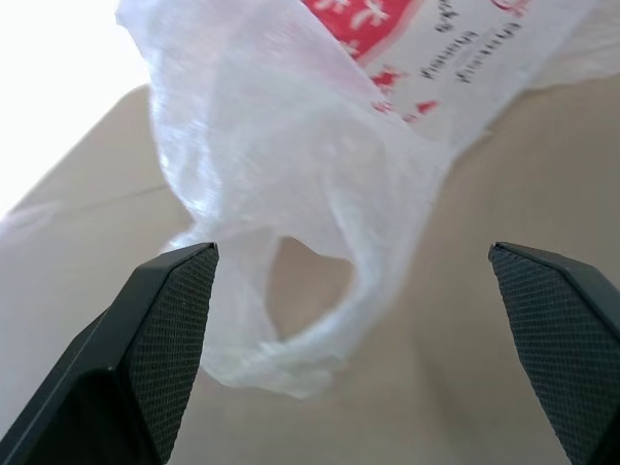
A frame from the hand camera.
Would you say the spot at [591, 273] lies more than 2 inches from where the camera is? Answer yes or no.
Yes.
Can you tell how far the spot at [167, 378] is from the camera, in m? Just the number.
0.071
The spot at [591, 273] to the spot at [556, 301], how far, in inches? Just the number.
0.3
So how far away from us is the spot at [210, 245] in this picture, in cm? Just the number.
9.3
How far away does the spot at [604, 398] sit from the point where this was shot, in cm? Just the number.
6.4
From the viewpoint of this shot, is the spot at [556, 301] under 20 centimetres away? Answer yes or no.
Yes.
